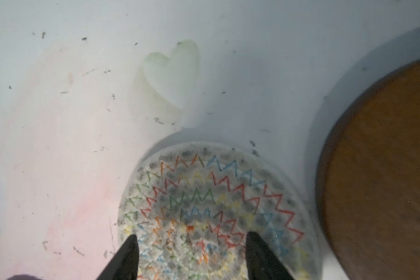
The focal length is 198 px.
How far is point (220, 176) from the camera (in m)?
0.102
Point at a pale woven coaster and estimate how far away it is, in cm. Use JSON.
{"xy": [208, 214], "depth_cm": 10.6}
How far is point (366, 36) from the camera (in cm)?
8.4
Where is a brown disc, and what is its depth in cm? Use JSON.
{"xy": [398, 174], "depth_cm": 7.8}
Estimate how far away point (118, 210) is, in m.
0.125
